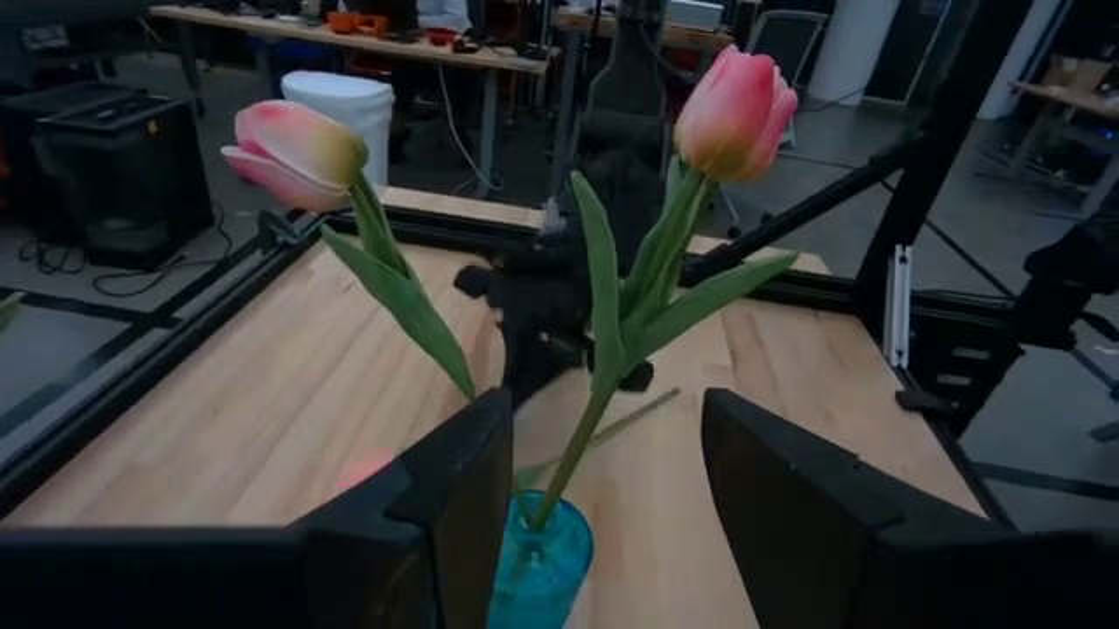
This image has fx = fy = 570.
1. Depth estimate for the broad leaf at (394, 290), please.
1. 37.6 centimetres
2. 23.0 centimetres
2.
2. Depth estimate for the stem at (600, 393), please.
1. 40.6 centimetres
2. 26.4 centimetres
2.
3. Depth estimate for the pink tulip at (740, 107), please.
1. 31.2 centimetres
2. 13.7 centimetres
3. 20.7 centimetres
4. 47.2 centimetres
3.
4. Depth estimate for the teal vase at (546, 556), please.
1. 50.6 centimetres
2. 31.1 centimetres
2.
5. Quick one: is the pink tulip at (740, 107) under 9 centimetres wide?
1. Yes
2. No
1.
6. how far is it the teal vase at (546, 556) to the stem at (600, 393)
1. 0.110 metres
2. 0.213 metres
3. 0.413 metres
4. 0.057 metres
1.
